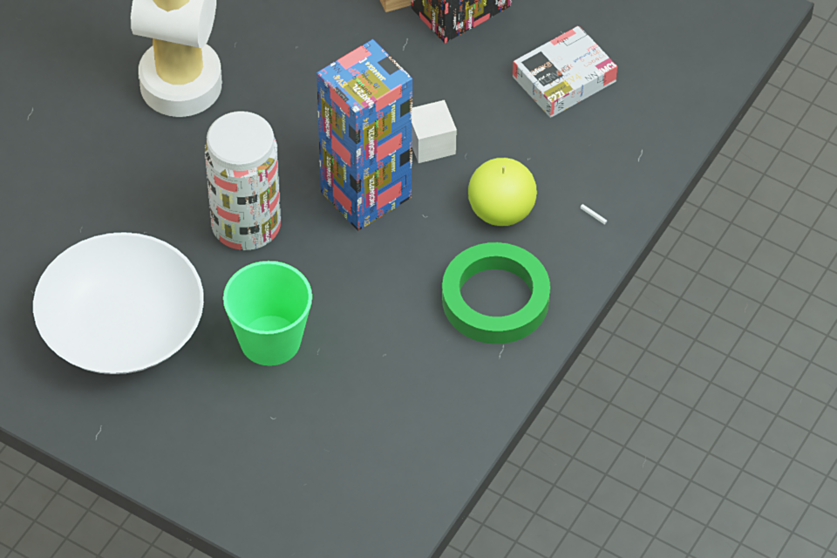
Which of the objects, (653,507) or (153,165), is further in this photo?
(653,507)

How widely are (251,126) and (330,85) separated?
0.095 meters

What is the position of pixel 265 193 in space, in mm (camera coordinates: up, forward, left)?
(86, 2953, 155)

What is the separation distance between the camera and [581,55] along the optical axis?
3142mm

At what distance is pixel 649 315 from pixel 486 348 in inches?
41.91

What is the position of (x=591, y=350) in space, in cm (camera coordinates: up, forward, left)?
(-9.8, 395.7, -23.5)

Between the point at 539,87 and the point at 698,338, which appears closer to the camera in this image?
the point at 539,87

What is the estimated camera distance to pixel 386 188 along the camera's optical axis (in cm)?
301.7

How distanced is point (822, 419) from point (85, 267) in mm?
1285

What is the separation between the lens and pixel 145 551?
3774 millimetres

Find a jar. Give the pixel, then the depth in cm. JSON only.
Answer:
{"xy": [242, 180], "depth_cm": 292.0}

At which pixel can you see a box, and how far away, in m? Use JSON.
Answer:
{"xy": [365, 134], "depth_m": 2.916}

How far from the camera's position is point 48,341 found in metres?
2.908

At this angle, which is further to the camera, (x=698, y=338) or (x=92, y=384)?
(x=698, y=338)

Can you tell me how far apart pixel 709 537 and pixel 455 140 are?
36.42 inches

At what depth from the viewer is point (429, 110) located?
307.9 cm

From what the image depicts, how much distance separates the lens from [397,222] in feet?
9.994

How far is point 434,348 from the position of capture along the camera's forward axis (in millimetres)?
2956

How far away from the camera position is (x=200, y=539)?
2830 millimetres
